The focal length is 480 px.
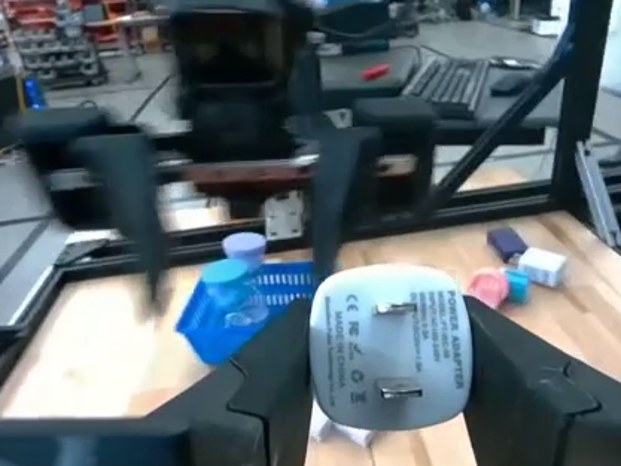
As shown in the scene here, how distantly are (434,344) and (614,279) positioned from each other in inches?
22.45

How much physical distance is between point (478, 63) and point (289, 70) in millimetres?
1089

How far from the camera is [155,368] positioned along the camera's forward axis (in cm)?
51.1

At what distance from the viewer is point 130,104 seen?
15.012 feet

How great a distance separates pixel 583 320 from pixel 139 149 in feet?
1.575

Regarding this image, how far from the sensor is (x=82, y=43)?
198.70 inches

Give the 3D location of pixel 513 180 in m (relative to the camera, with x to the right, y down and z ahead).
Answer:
(0.336, -0.086, 0.777)

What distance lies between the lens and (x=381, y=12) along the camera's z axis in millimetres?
1153

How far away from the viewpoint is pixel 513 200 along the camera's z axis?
0.699 meters

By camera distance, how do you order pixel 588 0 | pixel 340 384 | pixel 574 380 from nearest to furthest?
pixel 574 380 → pixel 340 384 → pixel 588 0

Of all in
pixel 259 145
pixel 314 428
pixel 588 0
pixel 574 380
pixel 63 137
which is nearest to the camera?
pixel 574 380

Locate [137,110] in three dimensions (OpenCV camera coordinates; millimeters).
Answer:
(-1541, -1094, 4409)

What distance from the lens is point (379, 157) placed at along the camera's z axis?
212mm

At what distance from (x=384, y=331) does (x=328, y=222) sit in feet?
0.343

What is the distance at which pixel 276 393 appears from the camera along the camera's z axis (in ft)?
0.211

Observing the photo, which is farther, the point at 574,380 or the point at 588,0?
the point at 588,0

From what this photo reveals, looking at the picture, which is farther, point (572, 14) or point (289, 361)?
point (572, 14)

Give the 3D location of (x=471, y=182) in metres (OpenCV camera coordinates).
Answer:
(0.269, -0.085, 0.790)

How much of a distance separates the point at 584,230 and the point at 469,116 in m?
0.324

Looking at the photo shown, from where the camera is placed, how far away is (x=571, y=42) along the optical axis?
0.583m

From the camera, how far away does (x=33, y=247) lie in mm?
2603

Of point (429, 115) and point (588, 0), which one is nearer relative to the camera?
point (429, 115)

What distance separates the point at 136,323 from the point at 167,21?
0.457m
